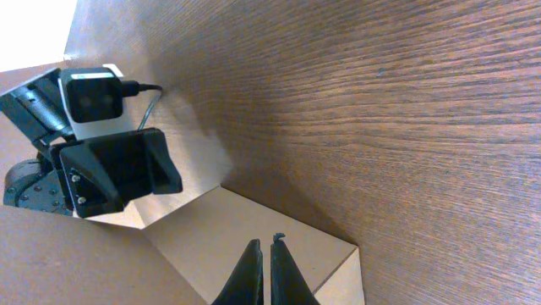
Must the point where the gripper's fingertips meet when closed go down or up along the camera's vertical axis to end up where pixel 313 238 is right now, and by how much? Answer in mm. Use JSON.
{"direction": "down", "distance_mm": 33}

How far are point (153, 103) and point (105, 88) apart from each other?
14.7 centimetres

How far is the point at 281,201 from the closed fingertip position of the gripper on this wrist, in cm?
15.5

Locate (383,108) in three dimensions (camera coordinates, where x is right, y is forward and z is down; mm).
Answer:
(59, 141, -22)

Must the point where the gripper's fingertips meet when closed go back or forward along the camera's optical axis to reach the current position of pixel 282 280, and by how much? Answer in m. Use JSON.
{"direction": "back", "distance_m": 0.029}

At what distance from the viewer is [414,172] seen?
14.3 cm

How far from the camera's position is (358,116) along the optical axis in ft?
0.51

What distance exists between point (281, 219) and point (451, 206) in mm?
140

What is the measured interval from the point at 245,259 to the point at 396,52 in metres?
0.11

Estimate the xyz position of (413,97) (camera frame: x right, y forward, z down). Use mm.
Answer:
(68, 128, -26)

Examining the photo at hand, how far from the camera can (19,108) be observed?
0.27 meters

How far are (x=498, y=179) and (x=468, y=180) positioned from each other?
0.036ft

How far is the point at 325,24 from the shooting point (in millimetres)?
146

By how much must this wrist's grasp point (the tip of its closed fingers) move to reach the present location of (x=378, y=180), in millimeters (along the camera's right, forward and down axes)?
(65, 67, -18)

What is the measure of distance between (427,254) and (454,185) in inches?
2.01

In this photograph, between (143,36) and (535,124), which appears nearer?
(535,124)

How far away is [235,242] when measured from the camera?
22.5 centimetres

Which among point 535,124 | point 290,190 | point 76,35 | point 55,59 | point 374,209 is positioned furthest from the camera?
point 55,59

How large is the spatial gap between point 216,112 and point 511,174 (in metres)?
0.22

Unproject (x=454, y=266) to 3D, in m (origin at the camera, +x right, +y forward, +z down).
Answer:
(0.101, 0.147, 0.062)

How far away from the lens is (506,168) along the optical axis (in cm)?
11.2

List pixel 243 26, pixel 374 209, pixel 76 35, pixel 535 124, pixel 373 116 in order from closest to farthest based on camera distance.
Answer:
pixel 535 124, pixel 373 116, pixel 374 209, pixel 243 26, pixel 76 35

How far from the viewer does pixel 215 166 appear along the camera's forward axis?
323mm

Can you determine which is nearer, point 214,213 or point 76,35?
point 214,213

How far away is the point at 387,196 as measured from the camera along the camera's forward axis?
16.1 cm

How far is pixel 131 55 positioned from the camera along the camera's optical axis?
15.08 inches

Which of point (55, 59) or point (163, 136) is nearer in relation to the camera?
point (163, 136)
